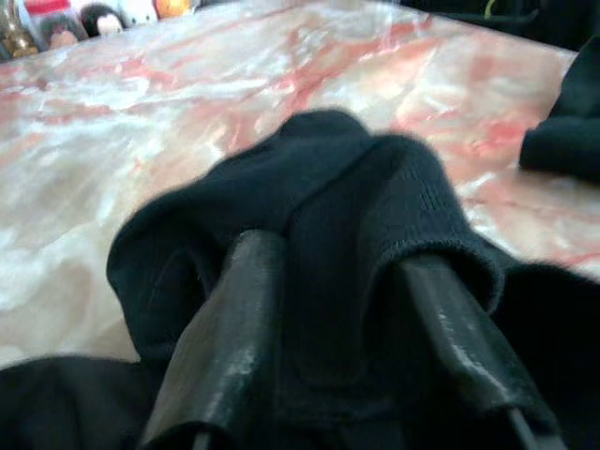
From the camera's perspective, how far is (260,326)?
63 millimetres

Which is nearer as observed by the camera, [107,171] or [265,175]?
[265,175]

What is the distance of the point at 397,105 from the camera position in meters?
0.324

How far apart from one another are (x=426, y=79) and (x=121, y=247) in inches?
12.58

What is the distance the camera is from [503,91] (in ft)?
1.043

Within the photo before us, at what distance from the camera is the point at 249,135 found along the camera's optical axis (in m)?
0.321

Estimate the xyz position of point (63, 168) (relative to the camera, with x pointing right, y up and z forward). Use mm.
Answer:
(-205, 48, 325)

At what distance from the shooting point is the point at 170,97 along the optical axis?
402mm

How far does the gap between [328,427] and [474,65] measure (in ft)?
1.182

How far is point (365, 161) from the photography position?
0.110 meters

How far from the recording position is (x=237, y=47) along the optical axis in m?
0.489

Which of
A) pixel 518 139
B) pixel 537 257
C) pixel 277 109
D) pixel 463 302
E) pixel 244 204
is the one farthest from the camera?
pixel 277 109

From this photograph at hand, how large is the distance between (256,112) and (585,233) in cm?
26.7

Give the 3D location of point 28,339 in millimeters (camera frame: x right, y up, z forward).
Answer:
(-144, -61, 199)

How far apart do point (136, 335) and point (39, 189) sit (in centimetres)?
23.8

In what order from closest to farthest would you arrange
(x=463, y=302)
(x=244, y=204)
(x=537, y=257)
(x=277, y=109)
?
(x=463, y=302) < (x=244, y=204) < (x=537, y=257) < (x=277, y=109)

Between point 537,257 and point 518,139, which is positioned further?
point 518,139

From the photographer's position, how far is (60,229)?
263mm

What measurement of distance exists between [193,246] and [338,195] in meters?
0.049

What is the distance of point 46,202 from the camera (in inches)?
11.45

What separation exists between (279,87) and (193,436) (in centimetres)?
36.4

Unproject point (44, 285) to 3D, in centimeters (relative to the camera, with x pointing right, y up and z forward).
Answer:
(-15.5, -3.7, 22.7)
